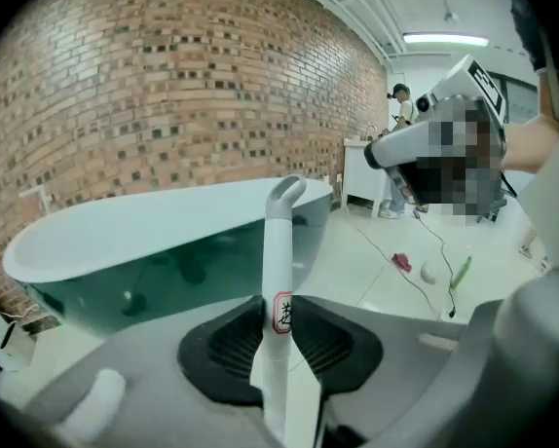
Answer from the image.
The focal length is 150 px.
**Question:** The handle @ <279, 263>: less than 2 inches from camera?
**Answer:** No

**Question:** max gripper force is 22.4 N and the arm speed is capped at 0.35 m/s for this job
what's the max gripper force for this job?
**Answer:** the max gripper force is 22.4 N.

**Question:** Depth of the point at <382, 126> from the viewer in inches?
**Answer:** 78.3 inches

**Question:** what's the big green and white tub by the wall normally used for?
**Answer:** it's normally used for taking a bath.

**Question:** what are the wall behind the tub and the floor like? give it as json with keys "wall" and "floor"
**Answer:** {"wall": "brown brick", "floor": "shiny white"}

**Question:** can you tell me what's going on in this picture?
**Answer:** a gripper with dark fingertips holds a slim white object with a curved gray tip in front of a bathtub, with another gripper device at the right and a person in the background.

